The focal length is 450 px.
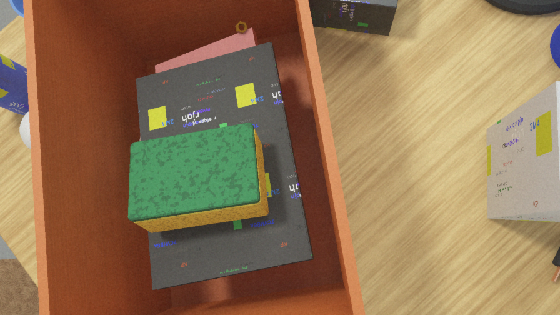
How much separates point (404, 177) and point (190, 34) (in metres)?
0.280

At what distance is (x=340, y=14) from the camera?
0.492 metres

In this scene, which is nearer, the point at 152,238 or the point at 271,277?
the point at 152,238

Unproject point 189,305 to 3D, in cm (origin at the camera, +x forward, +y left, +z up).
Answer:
(48.1, 9.6, -15.7)

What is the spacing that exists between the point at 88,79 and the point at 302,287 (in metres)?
0.292

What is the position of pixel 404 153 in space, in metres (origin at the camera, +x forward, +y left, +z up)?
(0.496, -0.136, 0.004)

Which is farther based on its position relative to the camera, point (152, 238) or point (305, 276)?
point (305, 276)

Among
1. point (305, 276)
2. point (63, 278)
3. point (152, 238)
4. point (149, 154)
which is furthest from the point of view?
point (305, 276)

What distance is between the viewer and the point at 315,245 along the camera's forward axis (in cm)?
48.7

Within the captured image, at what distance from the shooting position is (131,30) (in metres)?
0.468

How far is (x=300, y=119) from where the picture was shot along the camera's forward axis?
1.680 ft

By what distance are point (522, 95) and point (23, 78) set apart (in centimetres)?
54.9

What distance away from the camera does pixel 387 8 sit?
46.1 cm

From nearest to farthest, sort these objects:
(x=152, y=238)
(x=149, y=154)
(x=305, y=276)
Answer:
(x=149, y=154) < (x=152, y=238) < (x=305, y=276)

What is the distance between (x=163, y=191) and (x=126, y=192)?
0.369ft

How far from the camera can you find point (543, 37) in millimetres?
502

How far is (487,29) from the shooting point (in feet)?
1.673

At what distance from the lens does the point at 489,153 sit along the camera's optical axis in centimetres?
47.9

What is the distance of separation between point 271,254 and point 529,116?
24.6 cm

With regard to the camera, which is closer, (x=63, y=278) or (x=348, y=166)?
(x=63, y=278)

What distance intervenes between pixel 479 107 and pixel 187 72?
314 millimetres

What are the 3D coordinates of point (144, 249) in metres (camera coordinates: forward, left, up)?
(0.444, 0.133, -0.090)

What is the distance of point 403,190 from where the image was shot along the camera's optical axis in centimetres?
48.9
